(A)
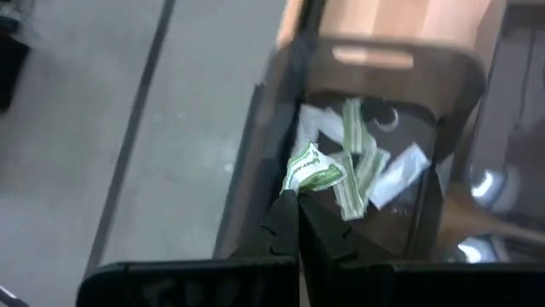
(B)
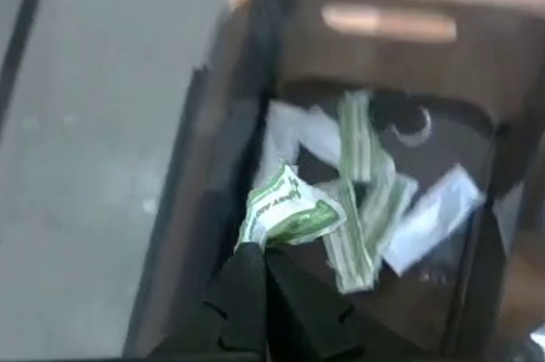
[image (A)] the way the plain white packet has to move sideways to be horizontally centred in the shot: left.
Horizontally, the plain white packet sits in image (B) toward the right.
